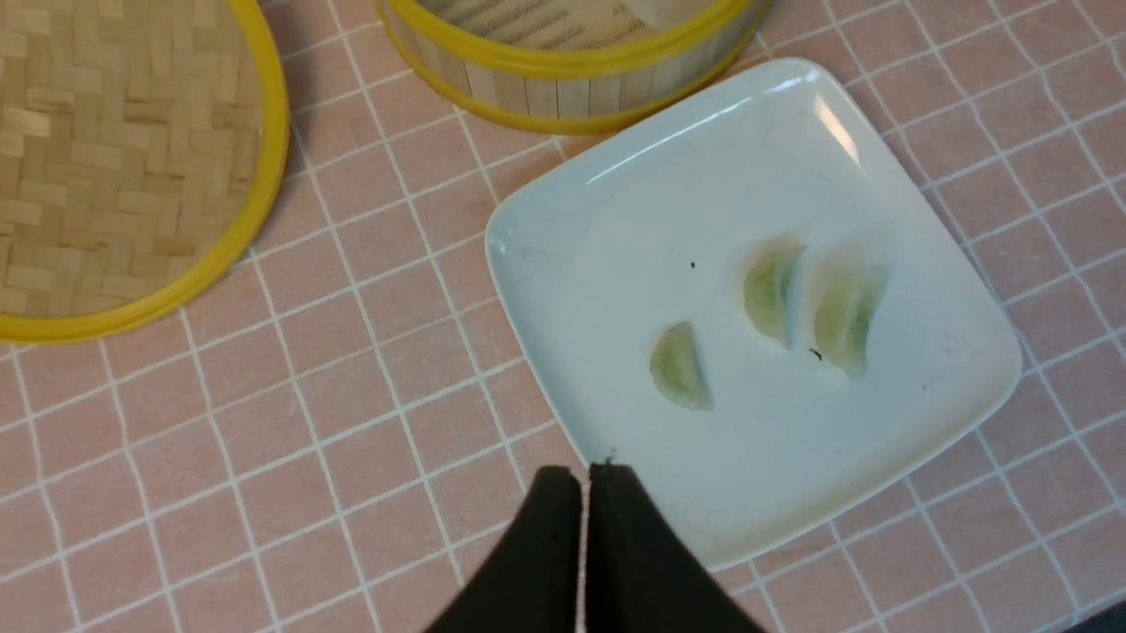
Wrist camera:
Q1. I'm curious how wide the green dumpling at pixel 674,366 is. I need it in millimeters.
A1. 25 millimeters.

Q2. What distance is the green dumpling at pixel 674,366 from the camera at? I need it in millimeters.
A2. 435 millimeters.

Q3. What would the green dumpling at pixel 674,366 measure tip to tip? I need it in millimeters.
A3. 44 millimeters.

